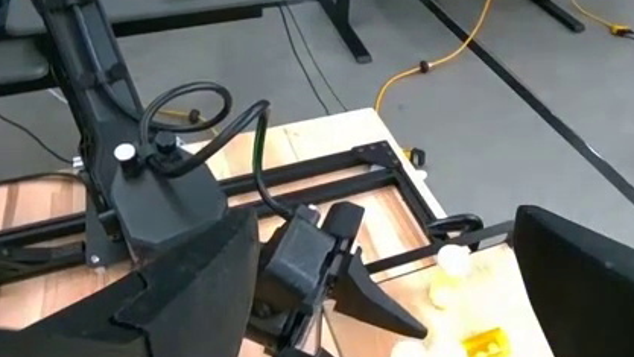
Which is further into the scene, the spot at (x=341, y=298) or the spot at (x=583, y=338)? I think the spot at (x=341, y=298).
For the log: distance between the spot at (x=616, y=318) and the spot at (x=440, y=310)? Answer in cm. My estimate is 39 centimeters.
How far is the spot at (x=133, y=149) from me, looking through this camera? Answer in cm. I'd say 36 centimeters.
